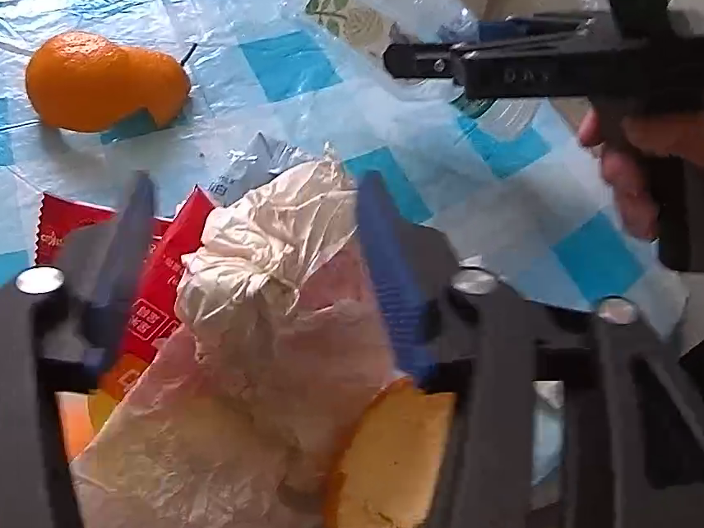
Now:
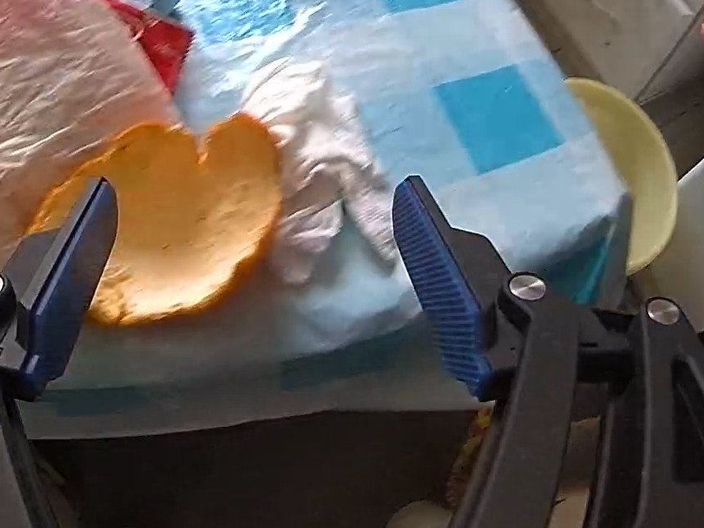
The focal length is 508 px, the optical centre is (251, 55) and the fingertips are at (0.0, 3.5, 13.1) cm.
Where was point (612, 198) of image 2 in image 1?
[682, 303]
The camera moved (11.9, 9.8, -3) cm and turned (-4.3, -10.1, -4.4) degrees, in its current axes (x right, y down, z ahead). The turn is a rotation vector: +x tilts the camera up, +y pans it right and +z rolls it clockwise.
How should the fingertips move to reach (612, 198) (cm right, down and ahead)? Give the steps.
Match in image 1: (682, 303)
Lens distortion: too large to triangulate
Depth by eye ≈ 19.9 cm
Right of the camera ≈ 18.0 cm
Down from the camera ≈ 7.2 cm
From the fingertips = (right, down, depth) − fingertips = (18.0, 7.2, 19.9) − (0.0, 3.5, 13.1) = (18.0, 3.7, 6.8) cm
Between the fingers? no
